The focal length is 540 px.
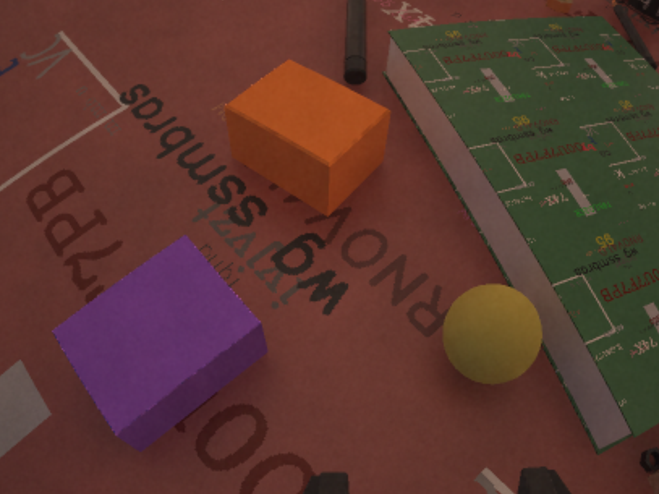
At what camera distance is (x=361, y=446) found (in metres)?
0.195

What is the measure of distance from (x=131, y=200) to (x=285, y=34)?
0.506ft

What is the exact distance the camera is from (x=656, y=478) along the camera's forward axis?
0.580 ft

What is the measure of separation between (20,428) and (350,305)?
154 mm

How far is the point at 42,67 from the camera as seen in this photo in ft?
1.056

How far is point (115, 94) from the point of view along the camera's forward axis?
302 mm

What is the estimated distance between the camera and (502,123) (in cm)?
24.8

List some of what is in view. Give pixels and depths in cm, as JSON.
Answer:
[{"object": "nut", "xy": [656, 455], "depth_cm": 18.7}, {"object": "ball", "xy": [493, 334], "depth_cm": 18.1}, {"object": "marker", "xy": [355, 34], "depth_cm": 31.4}, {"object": "block", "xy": [161, 342], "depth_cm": 18.7}, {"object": "book", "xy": [604, 211], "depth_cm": 22.1}]

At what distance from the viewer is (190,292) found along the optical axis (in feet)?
0.650

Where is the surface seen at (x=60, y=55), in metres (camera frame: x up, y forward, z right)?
(0.134, 0.328, -0.189)

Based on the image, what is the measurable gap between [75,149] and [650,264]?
0.299 meters

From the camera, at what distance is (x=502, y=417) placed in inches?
7.91

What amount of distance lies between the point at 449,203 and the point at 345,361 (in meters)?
0.098

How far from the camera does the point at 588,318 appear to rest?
191 millimetres

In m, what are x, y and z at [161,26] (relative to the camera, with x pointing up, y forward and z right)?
(0.154, 0.342, -0.119)
